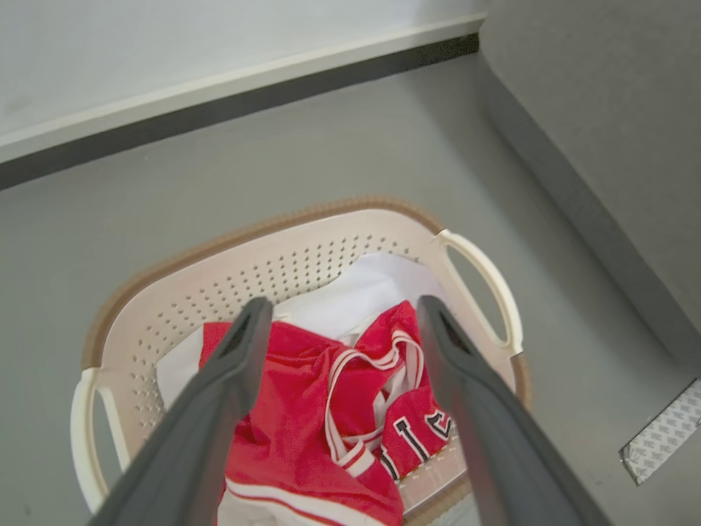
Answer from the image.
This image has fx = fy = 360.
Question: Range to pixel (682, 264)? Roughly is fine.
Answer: 14 in

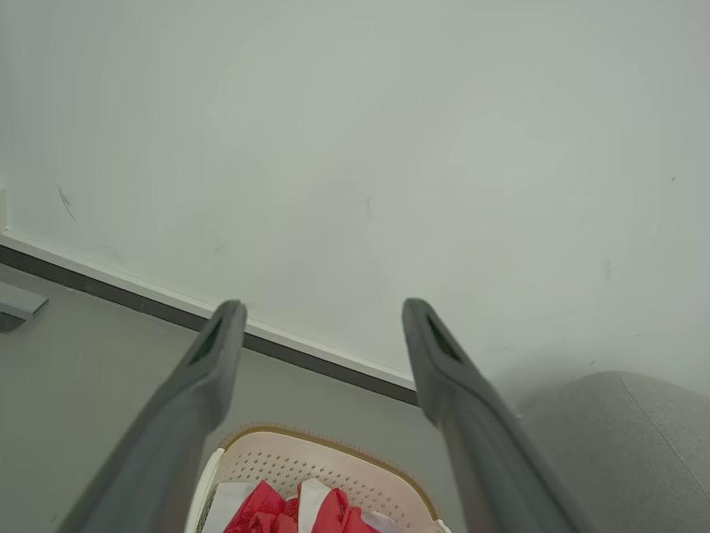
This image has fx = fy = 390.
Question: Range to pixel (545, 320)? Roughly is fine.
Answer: 29 in

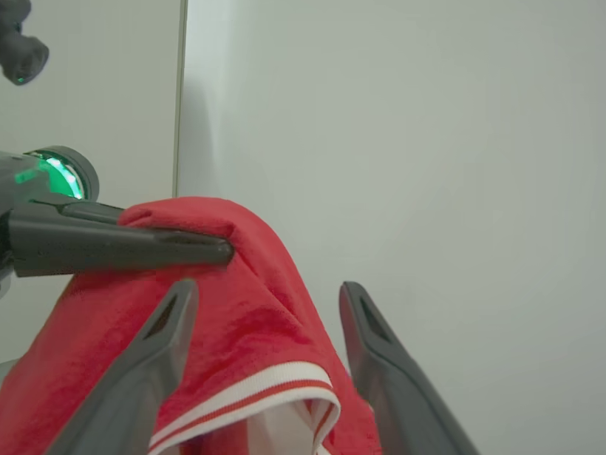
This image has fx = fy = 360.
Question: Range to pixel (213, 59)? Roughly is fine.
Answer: 28 in

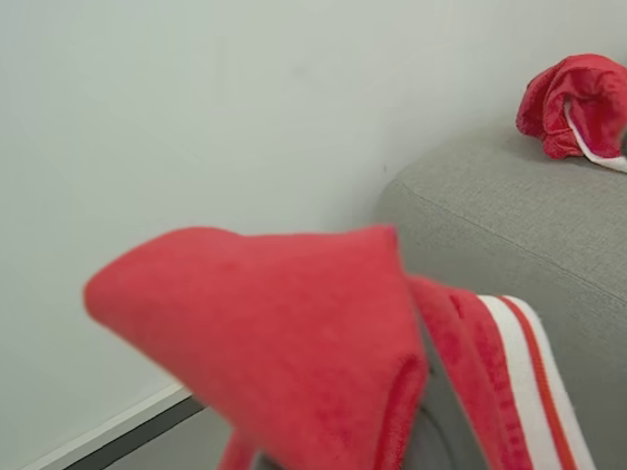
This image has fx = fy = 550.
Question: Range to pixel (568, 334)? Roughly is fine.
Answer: 19 in

